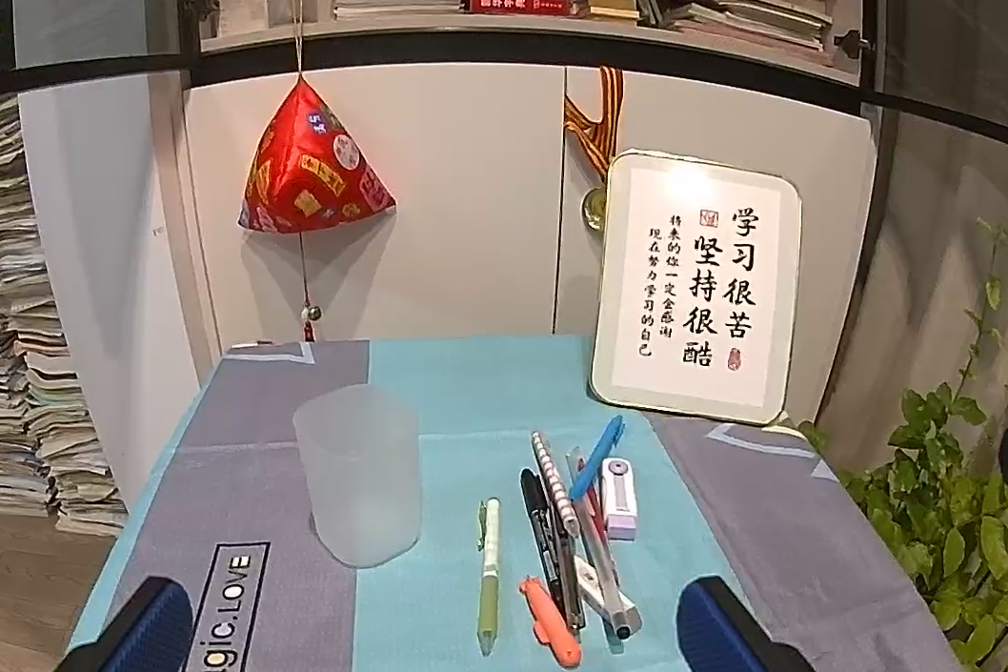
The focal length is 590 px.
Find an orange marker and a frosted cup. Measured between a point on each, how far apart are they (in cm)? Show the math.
Orange marker: pixel (554, 629), depth ≈ 31.1 cm
Frosted cup: pixel (379, 461), depth ≈ 32.9 cm
Gap across the image ≈ 13.7 cm
Depth gap = 32.9 - 31.1 = 1.8 cm
Total distance = √(gap across the image² + depth gap²) = √(13.7² + 1.8²) = 13.8 cm
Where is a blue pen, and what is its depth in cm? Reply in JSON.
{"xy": [617, 423], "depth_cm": 48.2}
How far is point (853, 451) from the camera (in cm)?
92.8
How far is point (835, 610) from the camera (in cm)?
31.0
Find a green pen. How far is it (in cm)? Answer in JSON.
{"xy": [485, 509], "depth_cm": 40.7}
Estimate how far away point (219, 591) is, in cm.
34.6
